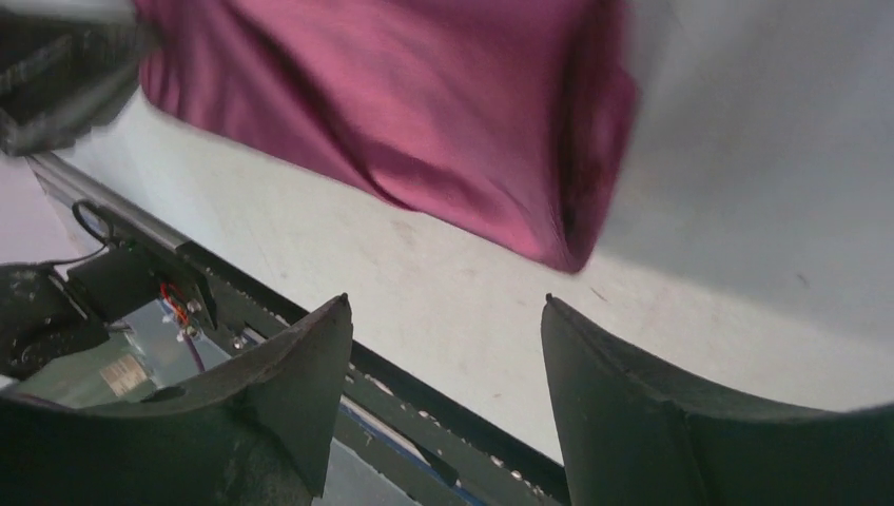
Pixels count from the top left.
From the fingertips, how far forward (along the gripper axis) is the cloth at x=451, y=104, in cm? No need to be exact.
About 6 centimetres
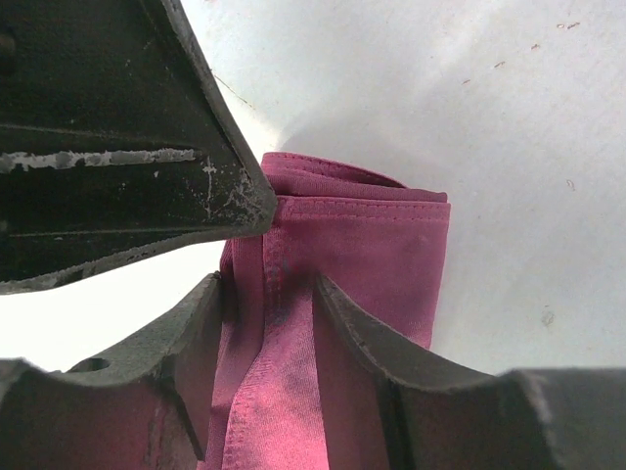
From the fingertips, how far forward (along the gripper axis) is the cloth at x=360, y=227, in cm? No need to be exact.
About 1 centimetre
